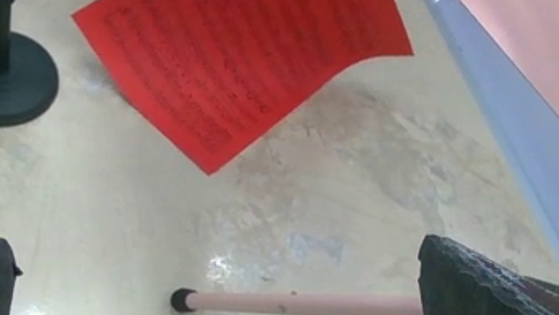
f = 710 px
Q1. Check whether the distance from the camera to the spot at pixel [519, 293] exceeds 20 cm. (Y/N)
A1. N

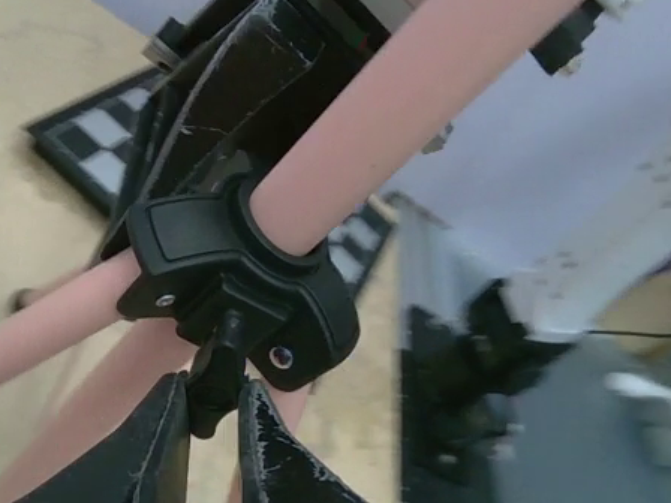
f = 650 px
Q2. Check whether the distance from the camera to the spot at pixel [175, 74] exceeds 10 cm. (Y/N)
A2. Y

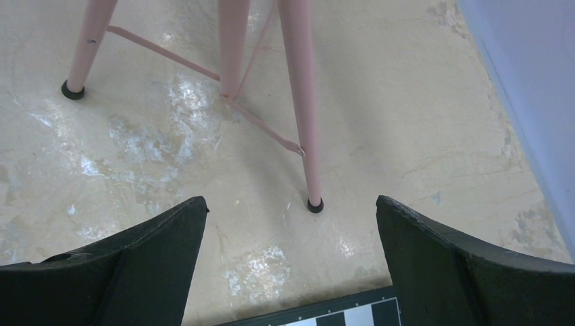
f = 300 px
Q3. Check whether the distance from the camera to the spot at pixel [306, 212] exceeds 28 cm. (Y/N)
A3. Y

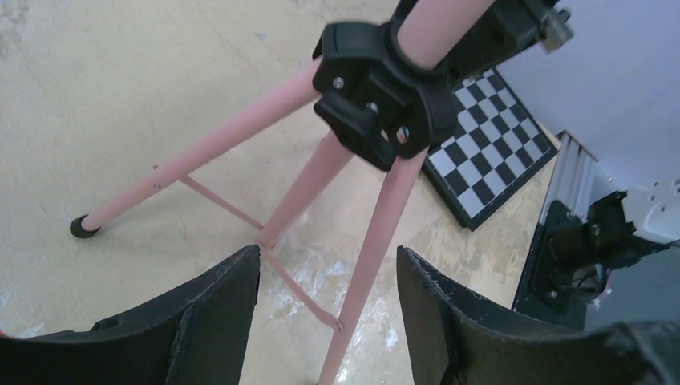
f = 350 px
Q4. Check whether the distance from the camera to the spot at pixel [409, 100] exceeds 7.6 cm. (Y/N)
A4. Y

